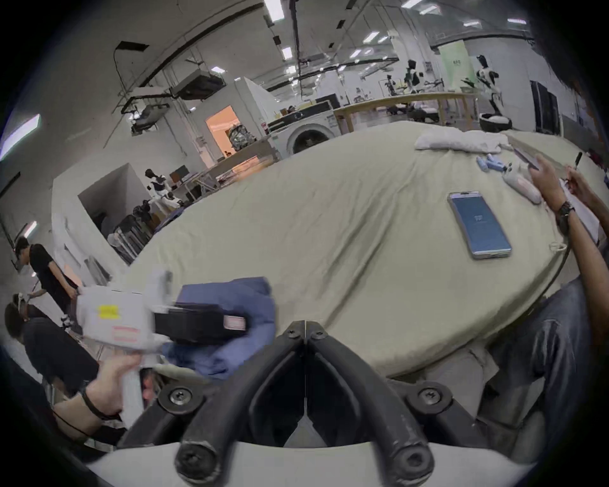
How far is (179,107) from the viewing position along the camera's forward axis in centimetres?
402.1

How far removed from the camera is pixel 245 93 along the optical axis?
4.53m

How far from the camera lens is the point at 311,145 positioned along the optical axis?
4.961 ft

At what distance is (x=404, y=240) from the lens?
246 mm

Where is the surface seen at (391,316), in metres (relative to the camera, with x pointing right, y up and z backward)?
(0.099, -0.083, -0.179)

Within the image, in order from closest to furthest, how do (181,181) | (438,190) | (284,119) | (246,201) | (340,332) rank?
1. (340,332)
2. (438,190)
3. (246,201)
4. (284,119)
5. (181,181)

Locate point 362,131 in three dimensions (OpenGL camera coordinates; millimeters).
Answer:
(351, 681, -924)

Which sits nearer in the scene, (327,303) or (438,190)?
(327,303)

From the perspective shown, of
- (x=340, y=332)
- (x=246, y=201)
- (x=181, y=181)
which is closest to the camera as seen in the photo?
(x=340, y=332)

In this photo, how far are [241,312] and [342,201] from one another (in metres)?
0.30

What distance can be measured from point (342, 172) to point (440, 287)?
0.44 m

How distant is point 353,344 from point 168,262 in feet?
2.25

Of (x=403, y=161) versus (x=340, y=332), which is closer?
(x=340, y=332)

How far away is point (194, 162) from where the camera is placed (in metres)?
5.14

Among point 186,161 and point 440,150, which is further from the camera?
point 186,161

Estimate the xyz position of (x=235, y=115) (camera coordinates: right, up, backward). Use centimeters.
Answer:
(-240.2, 447.1, -499.3)

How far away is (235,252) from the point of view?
16.21 inches

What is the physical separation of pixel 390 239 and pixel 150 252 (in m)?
1.14

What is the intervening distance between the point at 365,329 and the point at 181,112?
7.47 m

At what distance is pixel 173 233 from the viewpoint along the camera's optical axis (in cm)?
80.8

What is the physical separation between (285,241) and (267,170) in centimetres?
74.3

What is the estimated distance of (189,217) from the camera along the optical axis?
0.93 m

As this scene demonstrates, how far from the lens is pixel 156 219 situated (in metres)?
3.84
